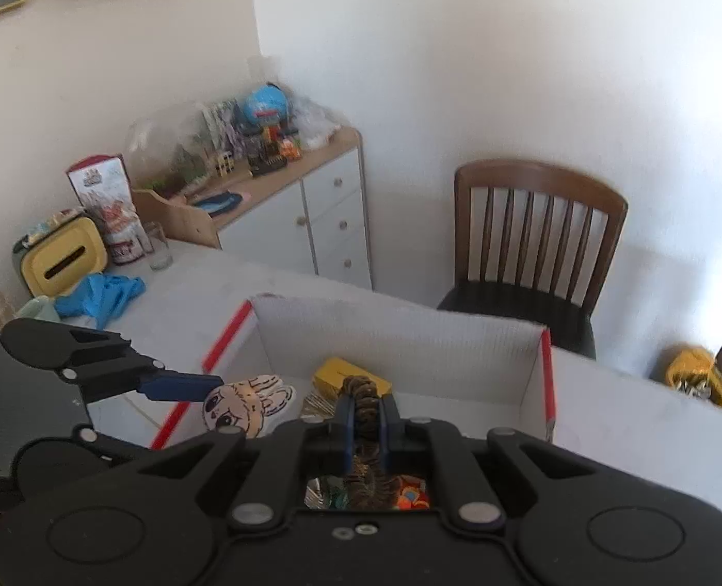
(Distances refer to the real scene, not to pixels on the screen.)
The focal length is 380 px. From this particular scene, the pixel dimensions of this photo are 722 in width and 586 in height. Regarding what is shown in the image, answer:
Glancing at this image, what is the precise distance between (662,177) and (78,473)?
1.134m

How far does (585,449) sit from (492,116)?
859mm

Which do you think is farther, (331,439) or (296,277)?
(296,277)

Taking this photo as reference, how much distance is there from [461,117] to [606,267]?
0.552m

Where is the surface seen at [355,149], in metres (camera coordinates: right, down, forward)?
(-0.017, -0.433, 1.102)

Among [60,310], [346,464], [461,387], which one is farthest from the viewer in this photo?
[60,310]

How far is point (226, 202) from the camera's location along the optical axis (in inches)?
31.17

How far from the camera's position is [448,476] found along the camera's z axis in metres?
0.067

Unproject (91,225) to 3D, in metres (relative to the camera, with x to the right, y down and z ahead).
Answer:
(-0.517, -0.137, 0.599)

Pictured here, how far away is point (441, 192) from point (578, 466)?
1.097 meters

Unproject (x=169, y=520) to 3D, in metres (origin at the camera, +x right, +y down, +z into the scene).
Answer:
(-0.031, 0.036, 0.048)

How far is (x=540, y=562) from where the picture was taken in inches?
1.57

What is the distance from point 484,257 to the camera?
3.434 ft

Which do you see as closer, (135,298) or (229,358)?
(229,358)

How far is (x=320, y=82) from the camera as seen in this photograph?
41.75 inches

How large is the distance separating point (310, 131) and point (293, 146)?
0.294 feet

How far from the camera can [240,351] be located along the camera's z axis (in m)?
0.347

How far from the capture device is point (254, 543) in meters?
0.047

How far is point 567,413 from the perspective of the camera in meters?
0.341

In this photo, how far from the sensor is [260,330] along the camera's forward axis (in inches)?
15.16

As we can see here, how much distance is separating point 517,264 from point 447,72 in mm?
565

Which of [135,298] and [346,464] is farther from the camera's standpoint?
[135,298]

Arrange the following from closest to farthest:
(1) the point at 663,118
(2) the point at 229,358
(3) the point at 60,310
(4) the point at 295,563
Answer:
(4) the point at 295,563
(2) the point at 229,358
(3) the point at 60,310
(1) the point at 663,118
